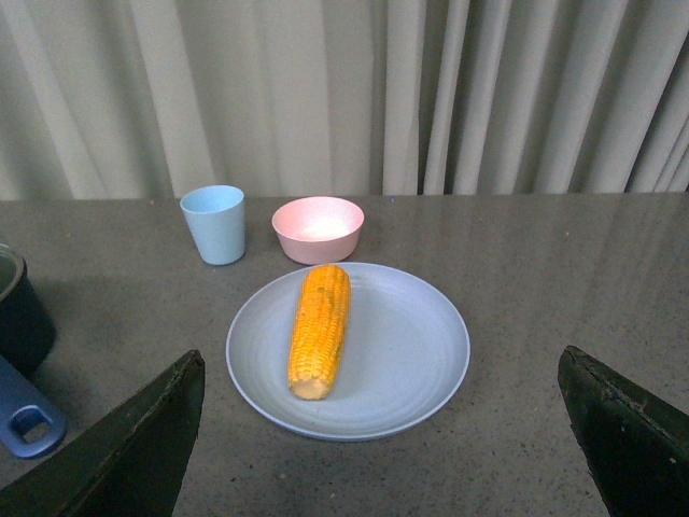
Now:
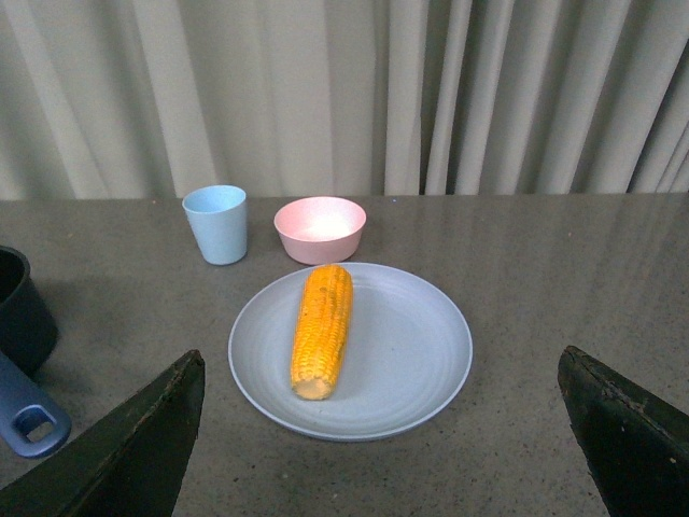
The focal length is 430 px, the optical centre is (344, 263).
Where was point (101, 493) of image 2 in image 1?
on the gripper
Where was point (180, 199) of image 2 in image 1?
[178, 200]
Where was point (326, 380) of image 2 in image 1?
[324, 380]
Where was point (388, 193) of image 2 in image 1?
[386, 193]
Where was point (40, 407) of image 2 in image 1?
[36, 408]
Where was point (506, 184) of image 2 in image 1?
[504, 184]
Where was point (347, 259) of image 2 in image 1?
[344, 258]
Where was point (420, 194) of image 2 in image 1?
[418, 194]
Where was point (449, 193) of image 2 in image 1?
[447, 193]
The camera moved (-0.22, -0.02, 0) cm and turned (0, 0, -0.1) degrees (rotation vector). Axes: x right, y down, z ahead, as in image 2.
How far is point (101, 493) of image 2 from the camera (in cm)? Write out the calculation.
Same point in image 1: it moves with the camera, so can't triangulate
Depth by eye ≈ 6.3 cm
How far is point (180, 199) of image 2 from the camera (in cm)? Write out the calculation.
Same point in image 1: (178, 200)
Lens distortion: small
Corrected for the turn = (178, 200) rotated by (0, 0, 0.1) degrees = (178, 200)
Shift in x = 178 - 180 = -2 px, too small to triangulate
Depth by eye ≈ 70.9 cm
